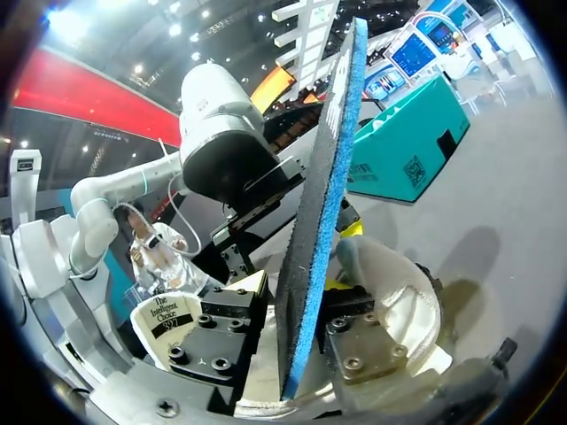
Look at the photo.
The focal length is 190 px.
Nearer to camera: pixel [389, 170], or pixel [147, 118]?
pixel [389, 170]
So which is further, pixel [152, 123] or pixel [211, 152]?
pixel [152, 123]
Is pixel [224, 75] in excess of 0.38 m from the lens?
no
Could you estimate how far pixel [175, 138] is from the camera? Round it.
approximately 5.4 m
Estimate how far from the lens pixel [370, 93] is. Round it.
approximately 5.7 m
